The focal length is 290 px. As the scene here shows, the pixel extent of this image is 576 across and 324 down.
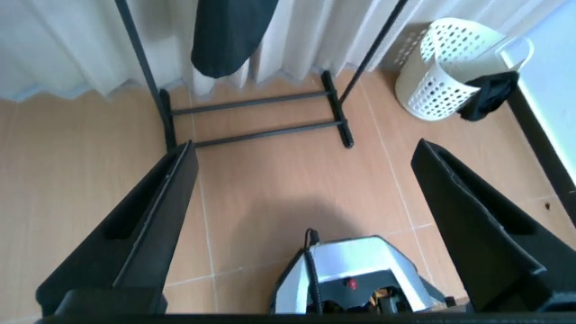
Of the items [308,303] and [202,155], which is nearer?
[308,303]

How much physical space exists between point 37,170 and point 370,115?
4.632ft

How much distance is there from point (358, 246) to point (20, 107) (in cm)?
141.4

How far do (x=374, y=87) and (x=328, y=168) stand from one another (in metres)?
0.533

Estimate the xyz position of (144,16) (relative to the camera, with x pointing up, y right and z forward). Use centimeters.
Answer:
(46.0, -44.2, 92.1)

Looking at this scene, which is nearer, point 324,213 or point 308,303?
point 308,303

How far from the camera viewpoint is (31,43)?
0.934m

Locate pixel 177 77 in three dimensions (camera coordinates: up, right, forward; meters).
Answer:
(0.363, -0.457, 1.258)

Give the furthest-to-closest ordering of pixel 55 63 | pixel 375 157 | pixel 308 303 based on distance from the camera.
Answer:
pixel 375 157
pixel 55 63
pixel 308 303

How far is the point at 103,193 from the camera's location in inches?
43.45

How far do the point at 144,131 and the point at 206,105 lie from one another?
0.280 metres

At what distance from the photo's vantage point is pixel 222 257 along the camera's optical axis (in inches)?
42.50

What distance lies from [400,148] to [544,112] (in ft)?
2.528

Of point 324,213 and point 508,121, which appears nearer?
point 324,213

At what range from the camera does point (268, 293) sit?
3.464 ft

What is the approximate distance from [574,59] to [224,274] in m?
1.759

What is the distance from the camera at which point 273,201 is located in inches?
46.84

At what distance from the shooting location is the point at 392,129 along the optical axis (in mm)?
1416

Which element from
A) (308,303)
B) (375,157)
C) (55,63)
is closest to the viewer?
(308,303)

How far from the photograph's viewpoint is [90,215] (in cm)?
106.7

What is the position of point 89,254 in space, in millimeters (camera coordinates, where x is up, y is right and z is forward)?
(-39, -82, 123)

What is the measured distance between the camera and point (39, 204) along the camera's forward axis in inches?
41.54

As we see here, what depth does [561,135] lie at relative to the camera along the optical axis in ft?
4.554
